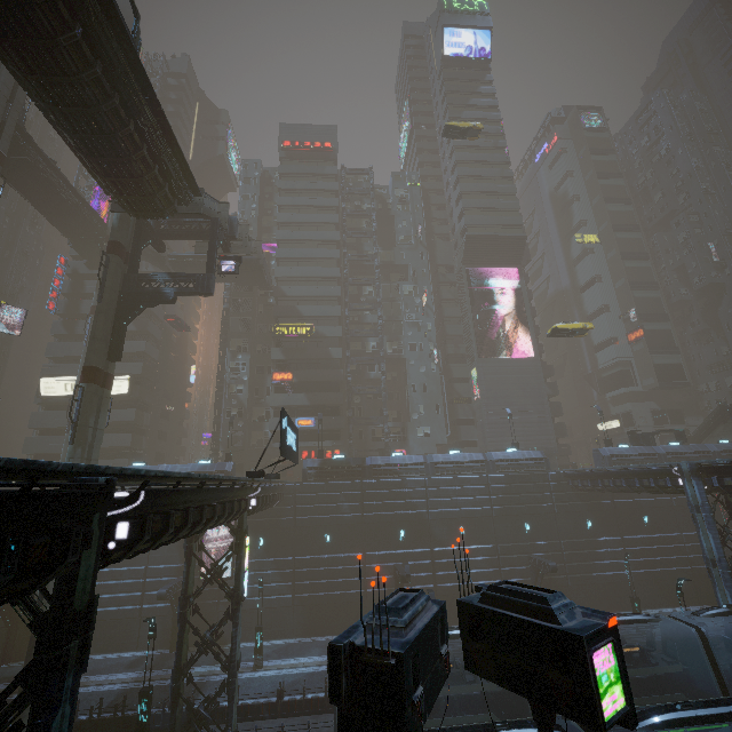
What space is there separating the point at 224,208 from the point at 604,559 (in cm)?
4530

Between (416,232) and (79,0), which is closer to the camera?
(79,0)

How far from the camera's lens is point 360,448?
46.8 metres

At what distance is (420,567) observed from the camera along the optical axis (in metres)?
31.8

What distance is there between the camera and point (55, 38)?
45.1 feet

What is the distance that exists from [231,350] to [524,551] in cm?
3998

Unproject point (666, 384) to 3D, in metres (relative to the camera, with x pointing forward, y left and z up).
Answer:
(57.75, -47.37, -2.98)

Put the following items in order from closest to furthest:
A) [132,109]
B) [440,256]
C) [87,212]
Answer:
[132,109] → [87,212] → [440,256]

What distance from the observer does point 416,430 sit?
158 ft

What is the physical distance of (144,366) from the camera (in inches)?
1869

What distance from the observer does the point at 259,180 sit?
2232 inches

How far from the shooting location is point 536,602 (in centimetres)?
654

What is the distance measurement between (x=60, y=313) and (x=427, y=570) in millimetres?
54432

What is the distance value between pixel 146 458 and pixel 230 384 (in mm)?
14849

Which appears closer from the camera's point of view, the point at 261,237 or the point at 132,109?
the point at 132,109

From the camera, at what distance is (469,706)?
16.7 meters

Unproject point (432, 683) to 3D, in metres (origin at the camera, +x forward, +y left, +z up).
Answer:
(6.32, -1.16, -5.48)

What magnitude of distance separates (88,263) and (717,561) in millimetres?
67384

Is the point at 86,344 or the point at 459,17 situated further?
the point at 459,17

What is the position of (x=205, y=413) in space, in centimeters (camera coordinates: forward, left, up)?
(7850, 3447, -1018)

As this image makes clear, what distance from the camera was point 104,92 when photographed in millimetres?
16062

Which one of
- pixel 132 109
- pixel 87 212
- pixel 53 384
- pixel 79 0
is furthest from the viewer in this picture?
pixel 53 384

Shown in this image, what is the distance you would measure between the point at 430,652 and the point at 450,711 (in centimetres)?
1503
